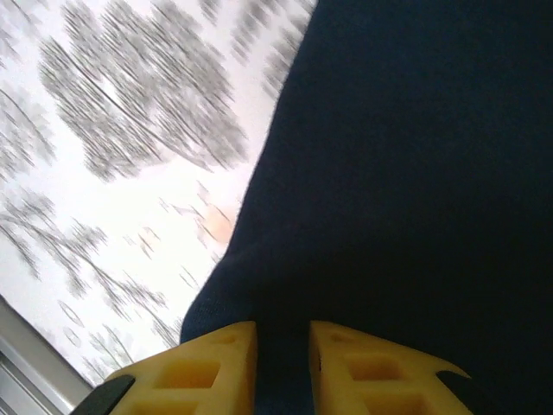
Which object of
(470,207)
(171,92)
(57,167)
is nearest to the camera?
(470,207)

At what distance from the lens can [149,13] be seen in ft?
0.30

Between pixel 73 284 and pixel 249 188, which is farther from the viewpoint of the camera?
pixel 73 284

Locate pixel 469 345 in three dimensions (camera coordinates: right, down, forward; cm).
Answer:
(4.5, 3.2, 7.8)

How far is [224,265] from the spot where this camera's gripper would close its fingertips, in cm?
2.5

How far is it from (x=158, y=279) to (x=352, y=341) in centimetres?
6.8

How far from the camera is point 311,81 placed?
78 millimetres

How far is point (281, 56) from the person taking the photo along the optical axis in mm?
81

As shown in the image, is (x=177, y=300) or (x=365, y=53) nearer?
(x=365, y=53)

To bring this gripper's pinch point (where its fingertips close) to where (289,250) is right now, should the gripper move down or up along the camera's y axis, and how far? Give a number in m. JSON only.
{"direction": "up", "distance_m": 0.025}

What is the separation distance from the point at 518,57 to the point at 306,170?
0.05 metres

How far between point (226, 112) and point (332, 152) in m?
0.03

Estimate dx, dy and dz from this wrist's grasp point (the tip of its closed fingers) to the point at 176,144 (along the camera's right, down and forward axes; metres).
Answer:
(-0.031, -0.054, 0.004)

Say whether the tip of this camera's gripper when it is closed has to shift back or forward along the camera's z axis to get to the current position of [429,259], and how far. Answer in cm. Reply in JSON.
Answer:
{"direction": "back", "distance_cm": 1.8}

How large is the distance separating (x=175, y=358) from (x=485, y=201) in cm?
7.3

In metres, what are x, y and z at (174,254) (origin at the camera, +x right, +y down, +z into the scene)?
(-0.033, 0.015, 0.107)

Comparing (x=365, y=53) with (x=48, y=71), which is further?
(x=48, y=71)

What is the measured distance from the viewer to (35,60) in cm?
10.9

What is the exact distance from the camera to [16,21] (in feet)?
0.35

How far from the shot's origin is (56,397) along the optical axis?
5.90 inches

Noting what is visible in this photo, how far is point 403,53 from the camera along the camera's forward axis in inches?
2.75

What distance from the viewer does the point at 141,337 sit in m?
0.12

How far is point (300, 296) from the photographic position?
8.6 centimetres

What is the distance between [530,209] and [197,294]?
0.299 ft

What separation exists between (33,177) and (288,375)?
11.3 cm

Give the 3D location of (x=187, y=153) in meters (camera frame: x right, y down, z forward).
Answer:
(-0.026, -0.015, 0.097)

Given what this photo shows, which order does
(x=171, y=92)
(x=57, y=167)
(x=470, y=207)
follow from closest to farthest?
1. (x=470, y=207)
2. (x=171, y=92)
3. (x=57, y=167)
